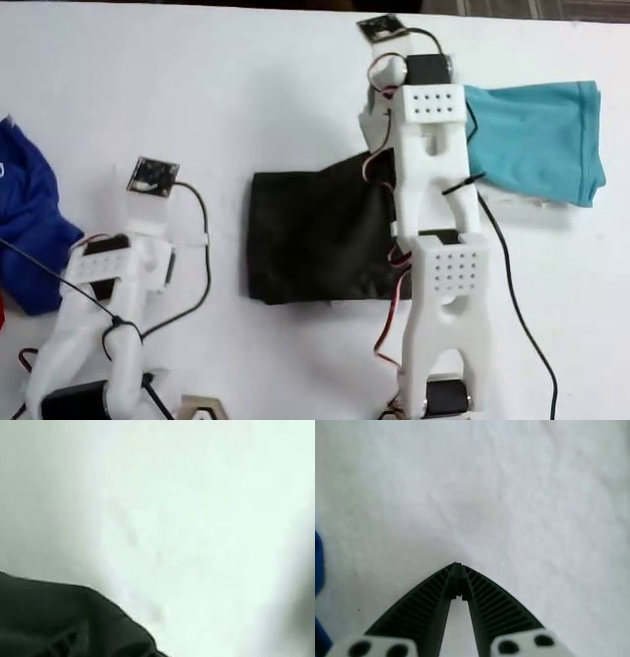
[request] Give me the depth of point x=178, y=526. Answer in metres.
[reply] 0.177 m
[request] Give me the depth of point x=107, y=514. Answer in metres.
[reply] 0.175 m
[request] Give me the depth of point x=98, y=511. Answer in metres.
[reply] 0.175 m
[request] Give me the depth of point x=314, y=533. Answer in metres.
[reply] 0.180 m
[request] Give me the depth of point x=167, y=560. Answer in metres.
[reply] 0.180 m
